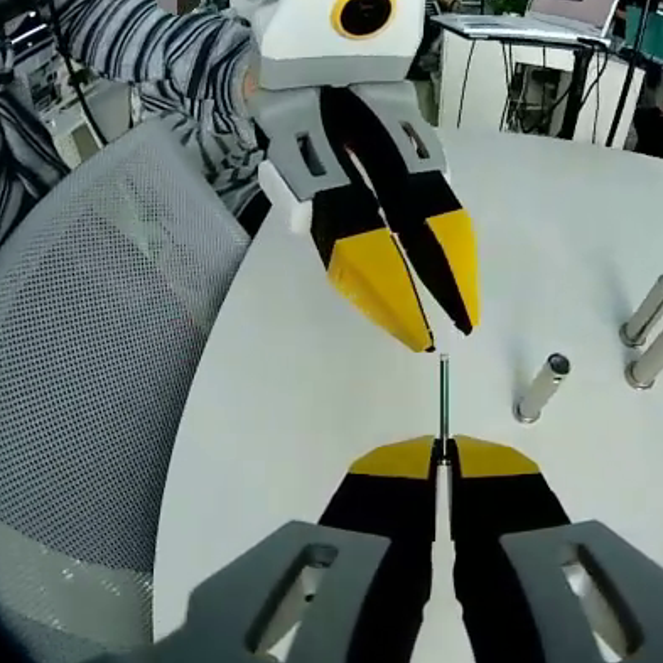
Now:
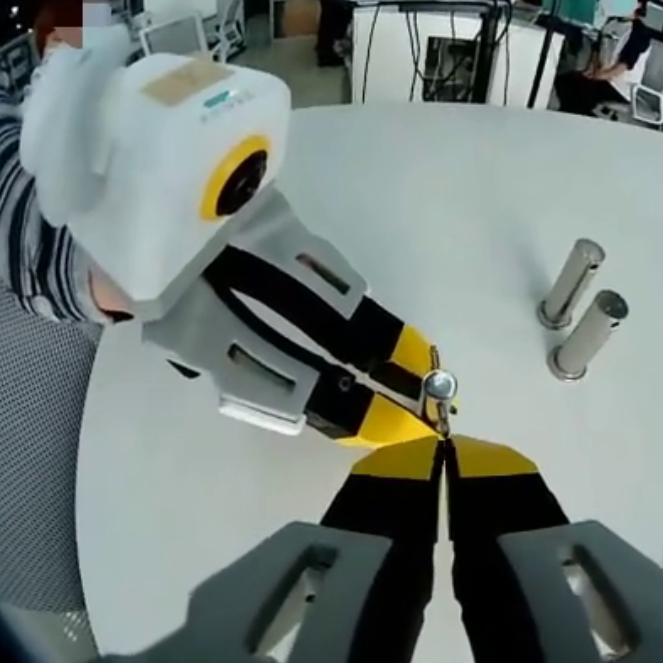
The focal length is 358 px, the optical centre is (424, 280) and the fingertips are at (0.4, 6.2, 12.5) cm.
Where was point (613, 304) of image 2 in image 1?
out of view
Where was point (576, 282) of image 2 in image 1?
[654, 310]
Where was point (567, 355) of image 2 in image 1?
[640, 368]
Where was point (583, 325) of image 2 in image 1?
[656, 344]
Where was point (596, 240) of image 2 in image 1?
out of view
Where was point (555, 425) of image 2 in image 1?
[625, 425]
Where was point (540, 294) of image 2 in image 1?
[623, 318]
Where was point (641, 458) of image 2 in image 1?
out of view
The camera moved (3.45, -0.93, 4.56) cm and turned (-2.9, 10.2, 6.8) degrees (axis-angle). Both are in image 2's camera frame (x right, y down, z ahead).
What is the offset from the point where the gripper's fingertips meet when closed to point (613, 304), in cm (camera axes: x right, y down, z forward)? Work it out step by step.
Same point in image 1: out of view, so can't triangulate
Depth by eye: about 16.1 cm
Right of the camera: about 9.4 cm
Down from the camera: about 1.2 cm
From the fingertips = (right, down, depth) - fingertips = (9.4, 1.2, 16.1) - (0.4, 6.2, 12.5) = (9.0, -5.0, 3.6) cm
Would the fingertips close on that exact spot? no
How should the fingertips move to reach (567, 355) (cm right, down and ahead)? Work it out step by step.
Same point in image 1: (640, 368)
Lens distortion: too large to triangulate
Depth by eye: about 19.2 cm
Right of the camera: about 8.3 cm
Down from the camera: about 4.3 cm
From the fingertips = (right, down, depth) - fingertips = (8.3, 4.3, 19.2) - (0.4, 6.2, 12.5) = (7.9, -1.9, 6.7) cm
Would the fingertips close on that exact spot? no
